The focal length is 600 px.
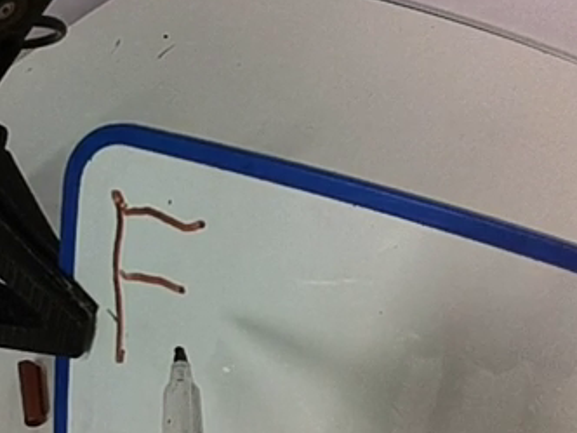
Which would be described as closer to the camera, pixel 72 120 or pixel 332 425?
pixel 332 425

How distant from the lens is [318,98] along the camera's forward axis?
1.610 ft

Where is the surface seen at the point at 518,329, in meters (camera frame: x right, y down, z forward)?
(0.054, 0.025, 0.130)

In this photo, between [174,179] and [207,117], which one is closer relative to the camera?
[174,179]

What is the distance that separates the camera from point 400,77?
0.51 metres

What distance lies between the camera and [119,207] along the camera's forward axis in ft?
0.55

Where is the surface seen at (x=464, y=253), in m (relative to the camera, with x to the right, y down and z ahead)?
(0.040, 0.008, 0.132)

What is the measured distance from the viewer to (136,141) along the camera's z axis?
0.16 metres

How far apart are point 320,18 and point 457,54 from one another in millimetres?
145

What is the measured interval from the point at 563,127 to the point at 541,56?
0.337 feet

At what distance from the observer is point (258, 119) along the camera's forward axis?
0.48 m

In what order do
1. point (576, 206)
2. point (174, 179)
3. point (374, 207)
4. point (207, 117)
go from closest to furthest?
point (374, 207)
point (174, 179)
point (576, 206)
point (207, 117)

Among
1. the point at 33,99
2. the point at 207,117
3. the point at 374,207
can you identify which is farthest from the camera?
the point at 33,99

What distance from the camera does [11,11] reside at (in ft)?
0.56

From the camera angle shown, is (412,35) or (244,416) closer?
(244,416)

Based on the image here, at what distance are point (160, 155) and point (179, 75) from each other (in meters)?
0.40

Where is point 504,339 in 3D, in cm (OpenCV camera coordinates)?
(5.1, 2.8, 13.2)

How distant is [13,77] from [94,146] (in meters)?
0.48

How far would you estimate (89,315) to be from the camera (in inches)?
6.91

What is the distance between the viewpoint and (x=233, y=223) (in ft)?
0.50

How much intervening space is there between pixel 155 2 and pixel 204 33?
111 millimetres

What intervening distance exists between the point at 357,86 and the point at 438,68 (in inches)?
3.08

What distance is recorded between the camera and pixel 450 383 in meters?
0.14
